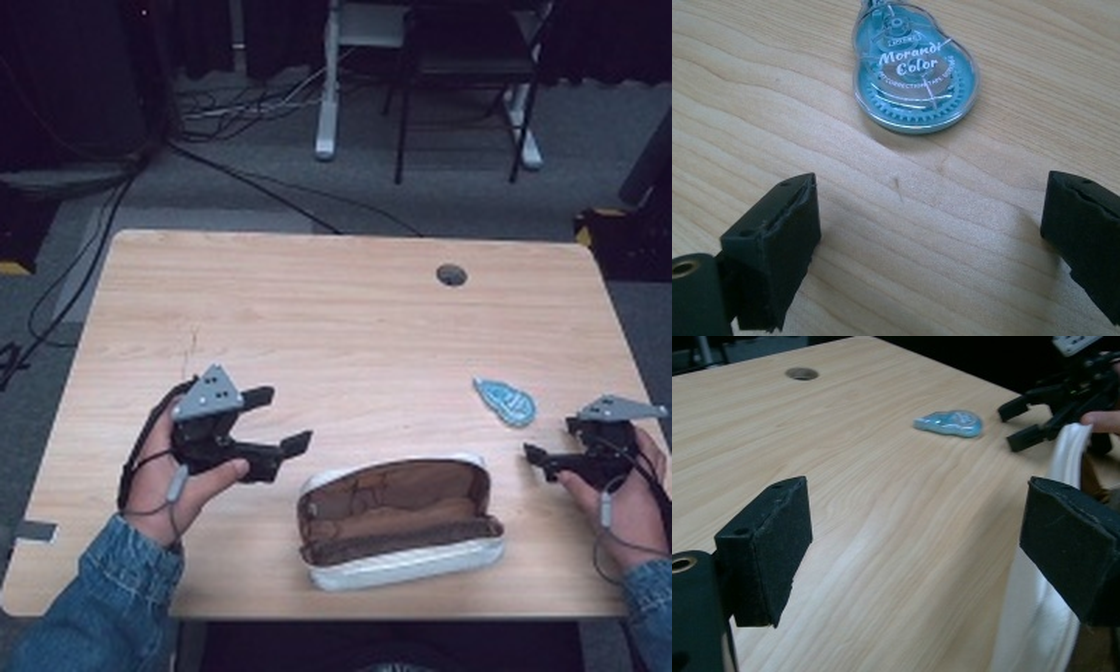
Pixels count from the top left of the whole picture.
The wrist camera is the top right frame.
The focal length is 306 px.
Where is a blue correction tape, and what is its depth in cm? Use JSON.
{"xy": [916, 69], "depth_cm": 11.9}
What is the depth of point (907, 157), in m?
0.119
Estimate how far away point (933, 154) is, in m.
0.119
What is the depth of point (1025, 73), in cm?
14.1
